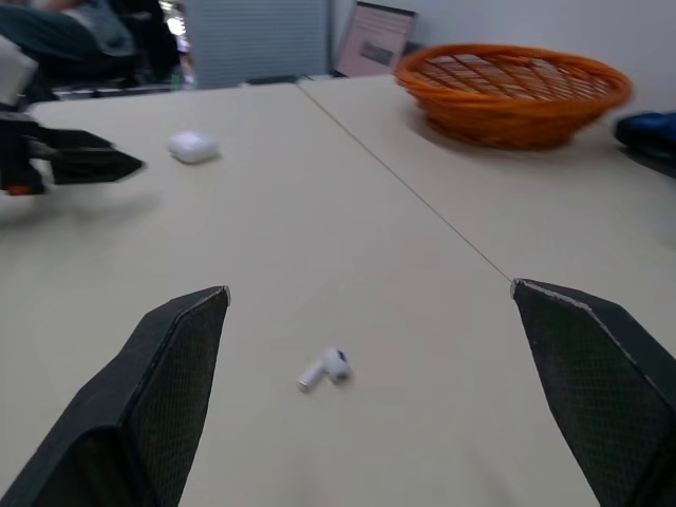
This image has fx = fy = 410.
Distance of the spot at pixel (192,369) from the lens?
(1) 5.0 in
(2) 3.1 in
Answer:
(2)
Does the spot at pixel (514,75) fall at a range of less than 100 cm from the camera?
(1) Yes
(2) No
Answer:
(1)
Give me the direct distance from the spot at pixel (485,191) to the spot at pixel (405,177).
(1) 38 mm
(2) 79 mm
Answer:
(2)
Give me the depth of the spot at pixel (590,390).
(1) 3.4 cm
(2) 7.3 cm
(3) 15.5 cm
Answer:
(2)
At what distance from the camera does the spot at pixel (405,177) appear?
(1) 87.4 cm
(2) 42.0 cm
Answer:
(2)
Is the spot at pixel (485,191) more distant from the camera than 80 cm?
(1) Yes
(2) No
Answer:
(2)
